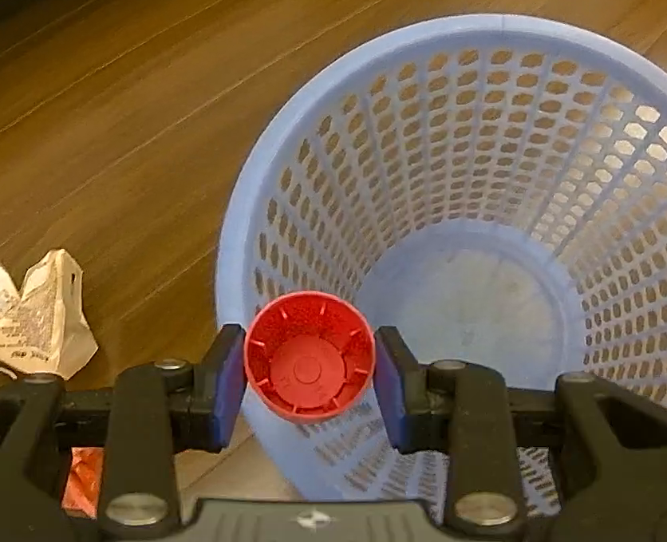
<question>quick q: the spot at pixel (x=612, y=492) under 0.2 m from the cam? (yes/no)</question>
<answer>Yes</answer>
<question>Depth of the spot at pixel (x=24, y=325) from the viewer in m? Reply in plain English.</question>
<answer>Depth: 0.378 m.</answer>
<question>I need the actual distance from the spot at pixel (x=17, y=126) to the spot at pixel (x=581, y=423), not the on-screen one. (Unit: m) Reply in plain English.</question>
<answer>It comes to 0.664 m.</answer>
<question>How far is the spot at pixel (x=24, y=325) away from the spot at pixel (x=612, y=492) in m? Reply in plain English.</question>
<answer>Estimated: 0.400 m.</answer>
